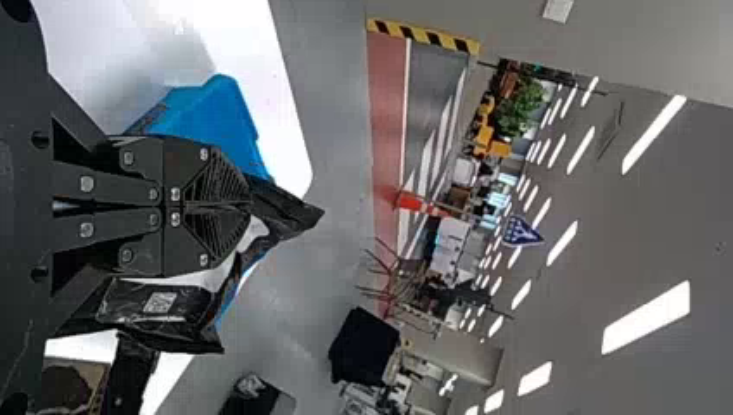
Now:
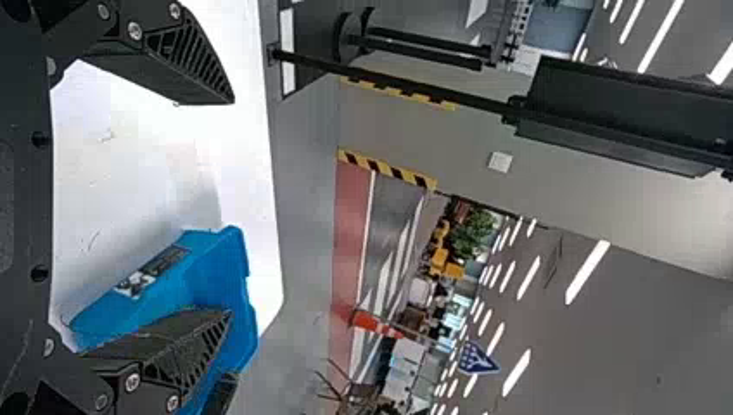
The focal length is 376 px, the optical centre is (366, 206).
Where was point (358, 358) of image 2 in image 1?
[405, 237]
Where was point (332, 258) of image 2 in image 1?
[371, 141]
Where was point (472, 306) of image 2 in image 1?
[518, 184]
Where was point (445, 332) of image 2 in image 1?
[489, 211]
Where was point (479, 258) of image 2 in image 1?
[527, 134]
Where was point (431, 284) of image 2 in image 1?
[475, 164]
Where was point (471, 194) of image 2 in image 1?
[521, 55]
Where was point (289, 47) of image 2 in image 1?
out of view
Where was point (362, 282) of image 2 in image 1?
[404, 164]
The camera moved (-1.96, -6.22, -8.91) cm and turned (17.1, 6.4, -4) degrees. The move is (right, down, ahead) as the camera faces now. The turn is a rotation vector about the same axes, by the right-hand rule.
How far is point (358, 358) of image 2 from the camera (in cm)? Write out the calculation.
In image 1: (405, 237)
Lens distortion: small
Without the rotation = (405, 237) rotated by (-17.1, -6.4, 4) degrees = (357, 357)
Parallax in x = 357 - 358 = -1 px, too small to triangulate
Depth by eye ≈ 657.4 cm
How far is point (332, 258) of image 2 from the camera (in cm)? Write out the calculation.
In image 1: (371, 141)
Lens distortion: small
Without the rotation = (371, 141) rotated by (-17.1, -6.4, 4) degrees = (329, 253)
Parallax in y = 253 - 258 = -5 px, too small to triangulate
Depth by eye ≈ 371.5 cm
